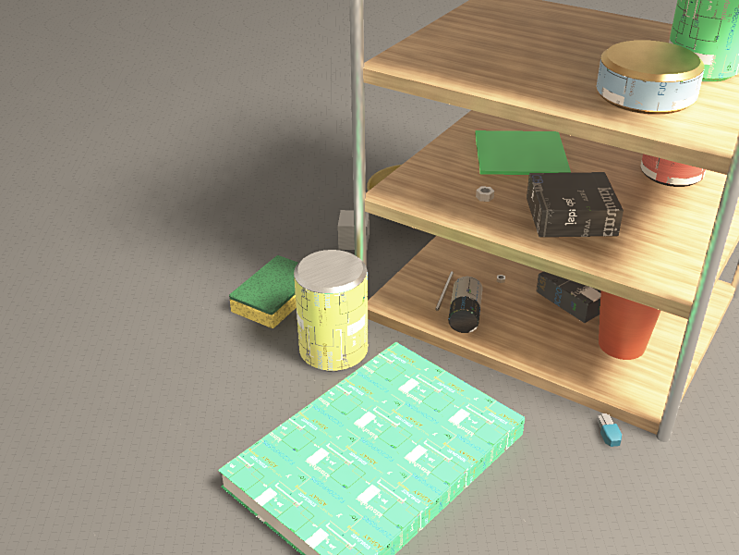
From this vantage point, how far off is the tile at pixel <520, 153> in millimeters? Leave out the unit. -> 955
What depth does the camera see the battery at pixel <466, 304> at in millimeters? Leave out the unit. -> 918
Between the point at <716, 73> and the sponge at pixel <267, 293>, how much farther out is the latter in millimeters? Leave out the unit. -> 214
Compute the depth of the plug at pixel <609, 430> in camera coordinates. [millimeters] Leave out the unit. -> 815
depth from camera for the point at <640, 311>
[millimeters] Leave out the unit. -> 847
